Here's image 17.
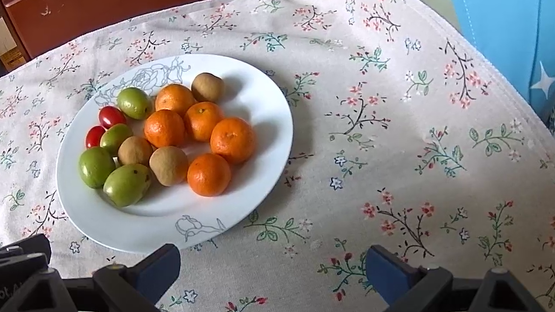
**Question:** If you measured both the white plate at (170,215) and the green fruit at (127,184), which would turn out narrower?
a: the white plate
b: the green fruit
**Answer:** b

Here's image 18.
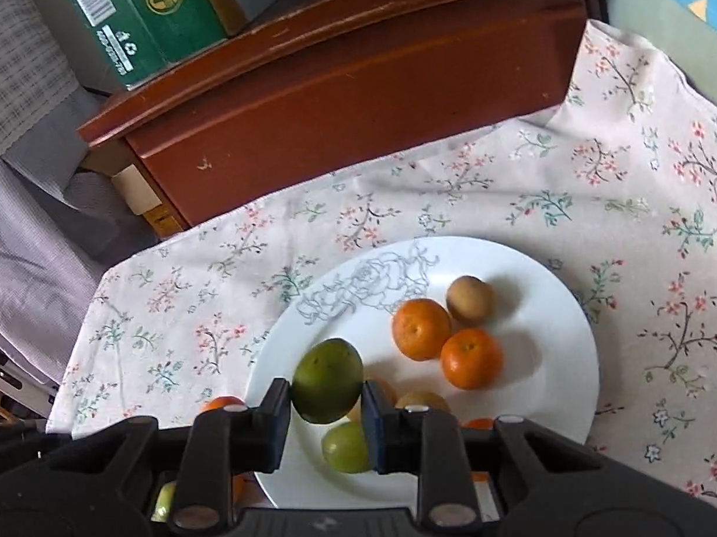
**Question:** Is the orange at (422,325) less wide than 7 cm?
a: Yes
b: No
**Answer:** a

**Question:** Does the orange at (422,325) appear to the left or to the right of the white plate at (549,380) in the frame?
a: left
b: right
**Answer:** a

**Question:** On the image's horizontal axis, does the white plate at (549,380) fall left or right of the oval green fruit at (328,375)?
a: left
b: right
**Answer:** b

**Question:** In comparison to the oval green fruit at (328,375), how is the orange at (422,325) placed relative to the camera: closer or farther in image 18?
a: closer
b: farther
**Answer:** b

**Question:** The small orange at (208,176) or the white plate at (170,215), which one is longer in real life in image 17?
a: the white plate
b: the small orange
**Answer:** a

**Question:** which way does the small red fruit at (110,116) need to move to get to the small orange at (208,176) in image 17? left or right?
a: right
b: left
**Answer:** a

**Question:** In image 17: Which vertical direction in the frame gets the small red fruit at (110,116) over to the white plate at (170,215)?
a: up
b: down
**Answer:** b

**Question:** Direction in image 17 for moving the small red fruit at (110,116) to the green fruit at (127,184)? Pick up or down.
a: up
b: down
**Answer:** b

